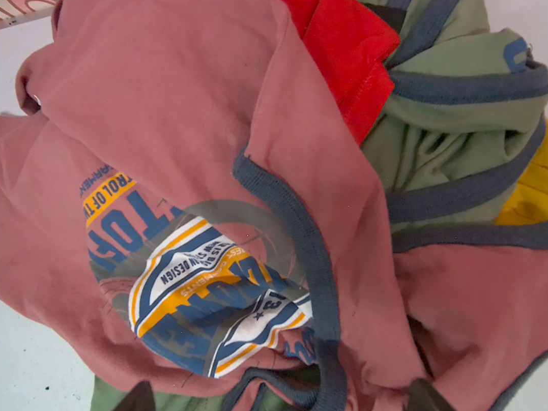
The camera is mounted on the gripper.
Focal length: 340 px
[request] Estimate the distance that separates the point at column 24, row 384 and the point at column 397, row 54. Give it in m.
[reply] The actual distance between the point at column 24, row 384 and the point at column 397, row 54 is close to 0.374 m.
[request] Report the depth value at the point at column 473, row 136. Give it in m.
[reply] From the viewpoint of this photo, the point at column 473, row 136 is 0.197 m away.
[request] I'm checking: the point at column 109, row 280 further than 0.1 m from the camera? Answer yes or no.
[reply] Yes.
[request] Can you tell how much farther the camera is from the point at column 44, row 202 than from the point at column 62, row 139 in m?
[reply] The camera's distance to the point at column 44, row 202 is greater than its distance to the point at column 62, row 139 by 0.051 m.
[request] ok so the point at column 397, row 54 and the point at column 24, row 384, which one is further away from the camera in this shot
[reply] Depth comparison of the point at column 397, row 54 and the point at column 24, row 384: the farther is the point at column 24, row 384.
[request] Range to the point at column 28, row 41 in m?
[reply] From where the picture was taken, the point at column 28, row 41 is about 0.408 m away.
